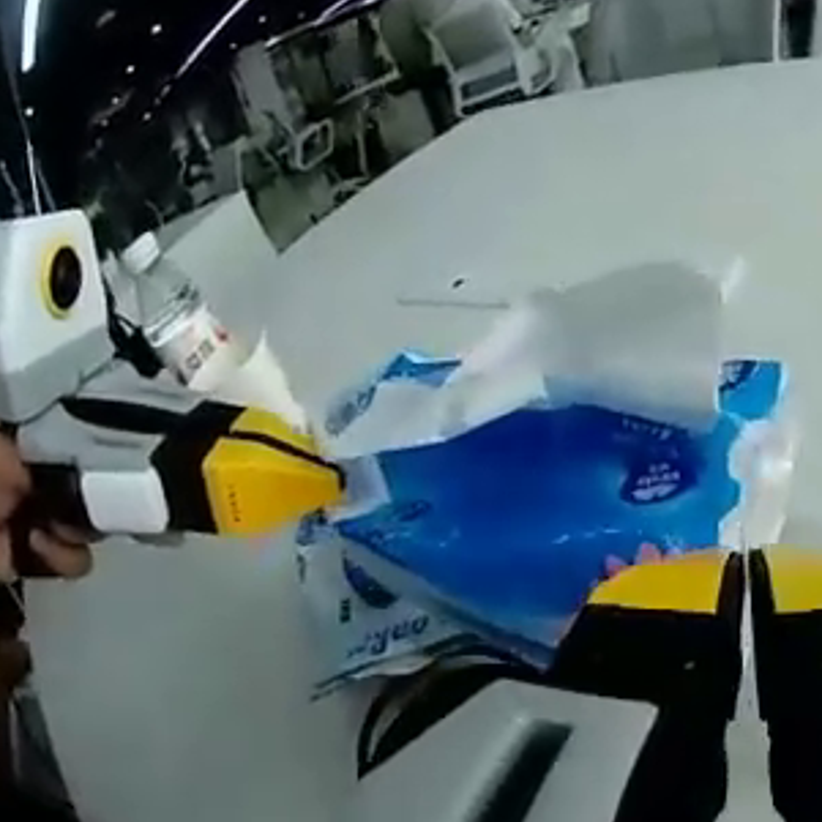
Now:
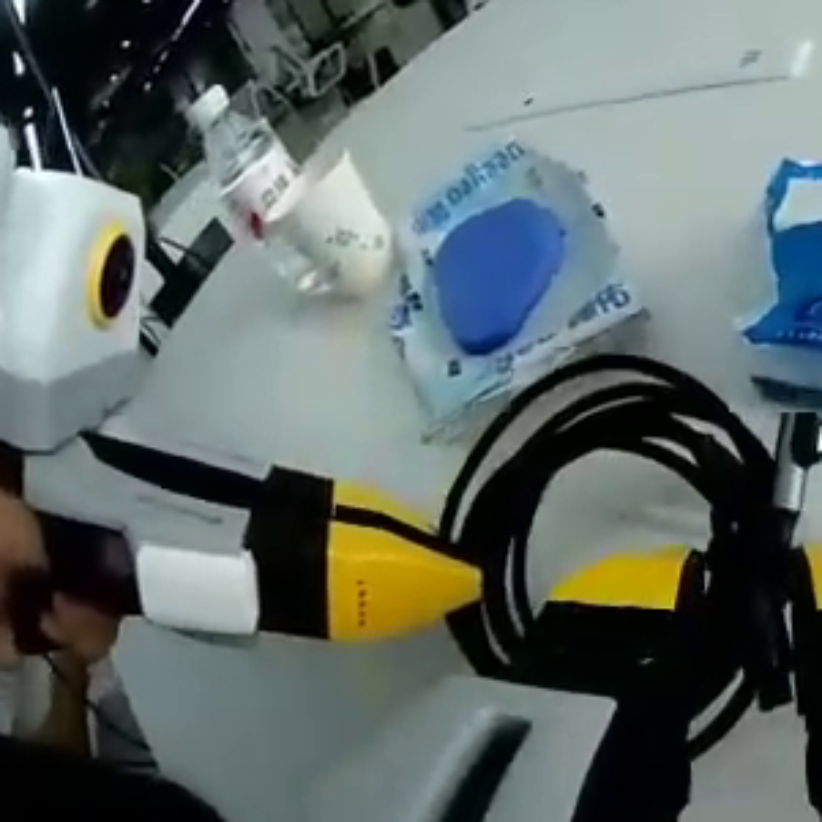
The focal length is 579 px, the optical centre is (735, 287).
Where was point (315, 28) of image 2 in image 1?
[313, 95]
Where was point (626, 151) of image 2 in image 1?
hidden
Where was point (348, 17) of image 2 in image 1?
[343, 93]
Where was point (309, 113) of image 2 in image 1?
[297, 181]
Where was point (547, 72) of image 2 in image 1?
[486, 243]
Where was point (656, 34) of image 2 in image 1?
[596, 216]
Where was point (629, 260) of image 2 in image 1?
hidden
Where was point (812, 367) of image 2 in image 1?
hidden
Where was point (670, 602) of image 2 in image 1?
on the gripper
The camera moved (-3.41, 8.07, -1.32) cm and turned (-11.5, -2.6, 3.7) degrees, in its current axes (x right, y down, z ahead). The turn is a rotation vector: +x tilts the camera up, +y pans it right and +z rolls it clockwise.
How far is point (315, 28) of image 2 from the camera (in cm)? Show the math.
Same point in image 1: (313, 95)
Lens distortion: too large to triangulate
Depth by eye ≈ 361.1 cm
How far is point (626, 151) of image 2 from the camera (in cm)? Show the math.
Same point in image 1: hidden, so can't triangulate
Depth by eye ≈ 35.5 cm
